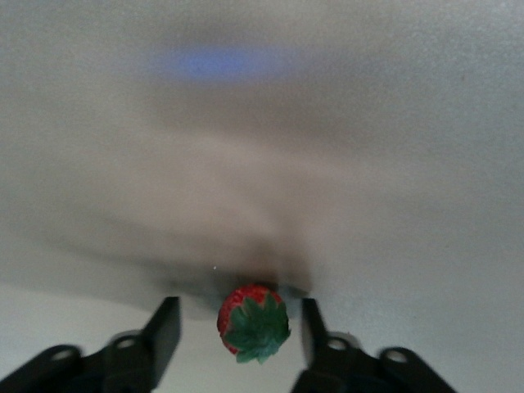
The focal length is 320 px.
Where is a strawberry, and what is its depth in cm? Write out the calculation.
Position in the image: (251, 323)
Edges: (224, 346), (282, 299)
Size in the image = √((282 - 224)² + (346 - 299)²) = 75 px
Physical size ≈ 3.1 cm
Distance = focal length · physical size / size in the image = 320 · 3.1 / 75 = 13.2 cm
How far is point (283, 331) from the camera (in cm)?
13.7
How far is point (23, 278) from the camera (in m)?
0.152
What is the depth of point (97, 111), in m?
0.108
